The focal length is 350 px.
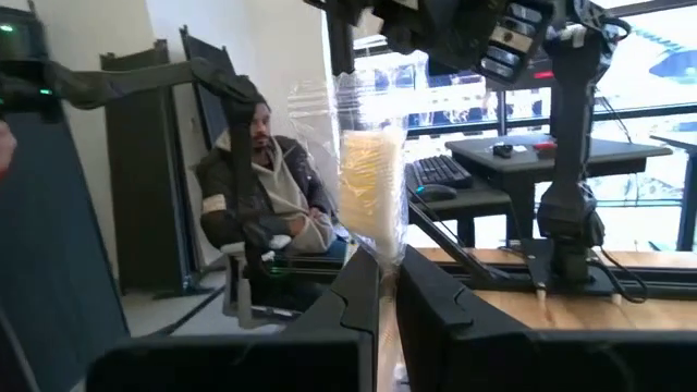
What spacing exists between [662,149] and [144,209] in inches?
110.11

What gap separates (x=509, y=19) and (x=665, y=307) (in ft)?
1.76

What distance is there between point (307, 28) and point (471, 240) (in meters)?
2.80

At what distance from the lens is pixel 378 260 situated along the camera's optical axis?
0.298 ft

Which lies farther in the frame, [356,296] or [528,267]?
[528,267]

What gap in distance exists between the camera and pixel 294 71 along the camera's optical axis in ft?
10.52

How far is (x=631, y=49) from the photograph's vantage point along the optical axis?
9.585 ft

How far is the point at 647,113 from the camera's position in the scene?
295.7 cm

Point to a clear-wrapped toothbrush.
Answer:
(370, 185)

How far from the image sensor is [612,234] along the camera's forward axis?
100.92 inches

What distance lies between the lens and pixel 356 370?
3.5cm

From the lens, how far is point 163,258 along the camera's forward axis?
249.9 centimetres

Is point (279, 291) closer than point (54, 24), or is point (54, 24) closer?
point (279, 291)

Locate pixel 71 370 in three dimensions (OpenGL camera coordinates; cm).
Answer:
(-134.1, -82.7, -163.7)

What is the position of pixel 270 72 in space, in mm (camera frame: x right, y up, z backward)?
(-775, 1117, -3189)

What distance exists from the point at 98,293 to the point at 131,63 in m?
1.61

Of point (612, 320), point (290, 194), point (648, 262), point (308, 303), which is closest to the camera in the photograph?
point (612, 320)

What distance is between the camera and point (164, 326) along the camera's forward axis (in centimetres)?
212.1
